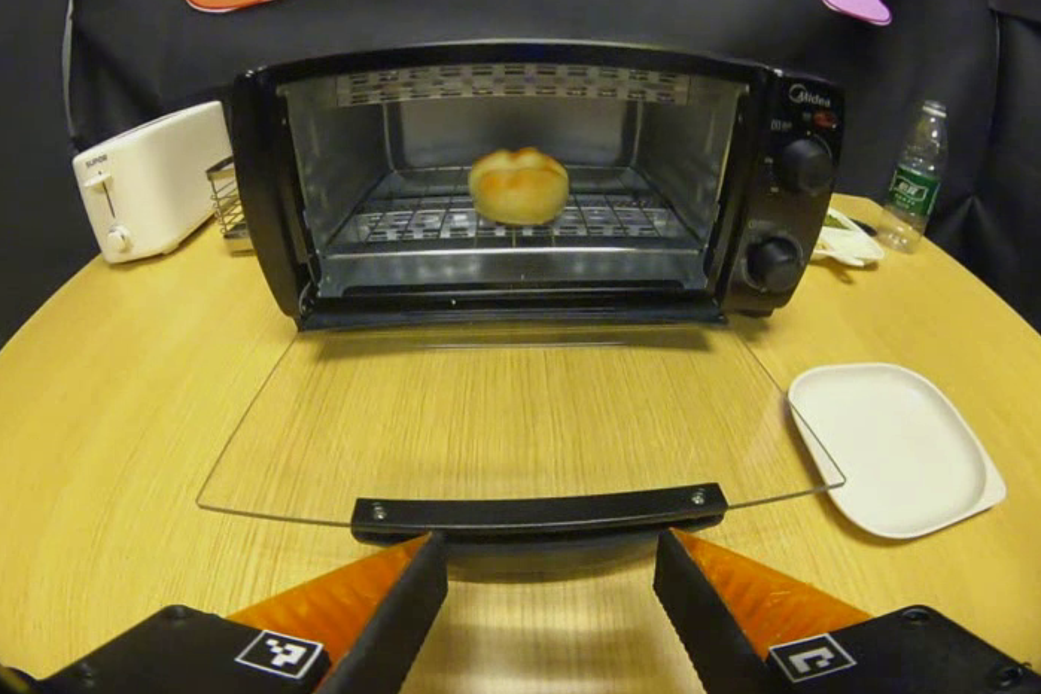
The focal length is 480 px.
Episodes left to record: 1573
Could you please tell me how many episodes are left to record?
1573 episodes
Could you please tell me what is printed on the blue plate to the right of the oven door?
The plate is white and looks plain.
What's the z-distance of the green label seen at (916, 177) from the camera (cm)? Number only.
37.4
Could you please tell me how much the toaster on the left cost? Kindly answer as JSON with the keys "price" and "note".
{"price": null, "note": "Sorry, the price can't be told from the photo."}
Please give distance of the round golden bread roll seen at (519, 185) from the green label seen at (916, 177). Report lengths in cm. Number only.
42.5
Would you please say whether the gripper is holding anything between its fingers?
It doesn't appear to be gripping anything, though its fingers are near the oven door handle.
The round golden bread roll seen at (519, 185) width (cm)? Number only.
6.7
